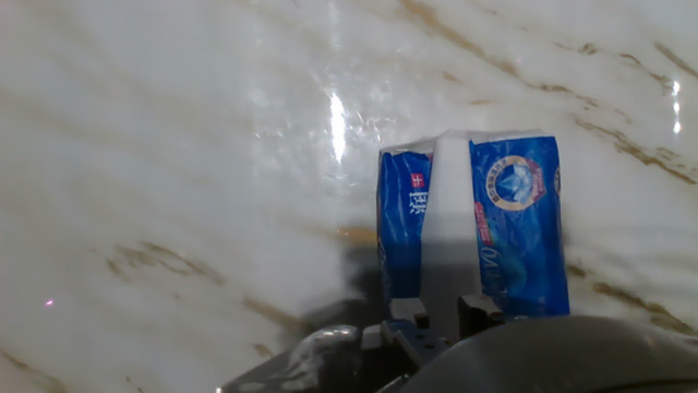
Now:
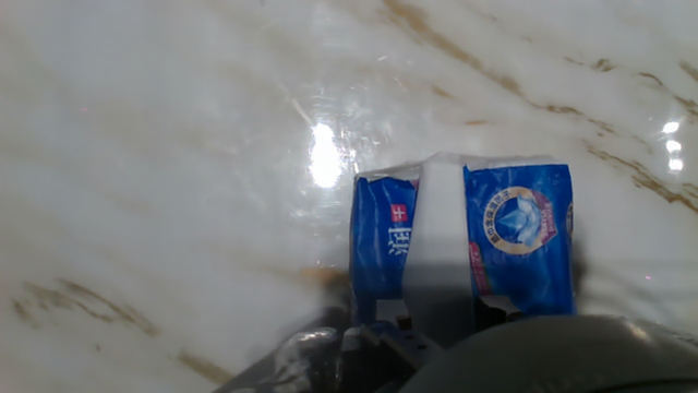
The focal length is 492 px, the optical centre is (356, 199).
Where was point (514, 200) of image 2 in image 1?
[511, 166]
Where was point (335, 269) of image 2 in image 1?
[365, 226]
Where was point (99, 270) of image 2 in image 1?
[175, 233]
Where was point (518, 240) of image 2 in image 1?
[514, 199]
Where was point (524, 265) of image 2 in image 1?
[519, 220]
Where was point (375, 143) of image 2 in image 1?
[395, 122]
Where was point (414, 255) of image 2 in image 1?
[431, 216]
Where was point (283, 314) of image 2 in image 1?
[323, 266]
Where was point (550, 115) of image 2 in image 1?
[543, 93]
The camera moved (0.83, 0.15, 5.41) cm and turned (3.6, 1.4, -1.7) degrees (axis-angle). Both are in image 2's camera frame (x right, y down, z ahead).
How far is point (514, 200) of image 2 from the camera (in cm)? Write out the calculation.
In image 1: (511, 166)
Lens distortion: small
Without the rotation = (511, 166) rotated by (-3.6, -1.4, 1.7) degrees = (498, 201)
Shift in x = 498 - 514 = -16 px
Pixels from centre = 498 - 356 = 142 px
Depth = (focal length × move right - pixels from centre × move ahead) / shift = (492 × 0.83 - 142 × 5.41) / (-16) = (408.36 - 768.22) / (-16) = -359.86 / (-16) = 22.5 cm
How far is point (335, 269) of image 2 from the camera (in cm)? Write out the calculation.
In image 1: (365, 226)
Lens distortion: small
Without the rotation = (365, 226) rotated by (-3.6, -1.4, 1.7) degrees = (352, 257)
Shift in x = 352 - 335 = 17 px
Pixels from centre = 352 - 356 = -4 px
Depth = (focal length × move right - pixels from centre × move ahead) / shift = (492 × 0.83 - (-4) × 5.41) / 17 = (408.36 - (-21.64)) / 17 = 430 / 17 = 25.3 cm
